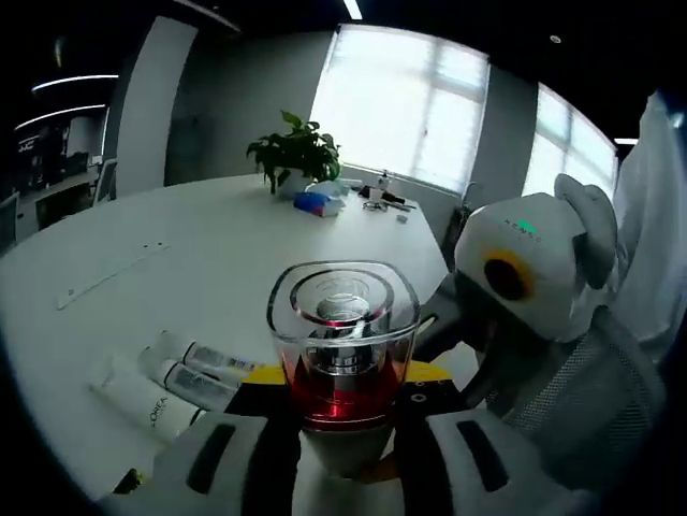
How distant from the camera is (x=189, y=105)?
7.170ft

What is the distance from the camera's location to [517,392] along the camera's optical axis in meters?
0.080

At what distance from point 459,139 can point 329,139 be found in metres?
1.725

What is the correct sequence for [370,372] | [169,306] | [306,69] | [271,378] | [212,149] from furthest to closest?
[212,149] → [306,69] → [169,306] → [271,378] → [370,372]

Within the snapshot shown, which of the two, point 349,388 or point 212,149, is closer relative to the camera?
point 349,388

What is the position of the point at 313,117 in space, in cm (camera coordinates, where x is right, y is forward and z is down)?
(-37.5, 217.7, -155.9)

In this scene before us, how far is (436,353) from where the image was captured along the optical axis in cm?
12.6

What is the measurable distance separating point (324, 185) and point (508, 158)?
215.5 centimetres

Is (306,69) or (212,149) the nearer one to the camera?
(306,69)

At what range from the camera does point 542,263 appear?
62mm

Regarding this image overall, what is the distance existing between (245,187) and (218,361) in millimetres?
955

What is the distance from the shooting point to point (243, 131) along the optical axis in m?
2.270

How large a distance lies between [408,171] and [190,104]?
3258 mm

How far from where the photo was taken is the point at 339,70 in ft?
6.254

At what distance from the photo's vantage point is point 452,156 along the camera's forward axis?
2.017 metres

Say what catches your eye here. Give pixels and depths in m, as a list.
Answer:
- skincare bottle (344, 355): 0.061 m
- white table (215, 247): 0.394 m
- potted plant (295, 151): 0.789 m

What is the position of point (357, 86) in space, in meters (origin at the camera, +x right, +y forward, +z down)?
(0.111, 1.951, -1.846)

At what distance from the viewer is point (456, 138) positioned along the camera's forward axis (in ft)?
6.339
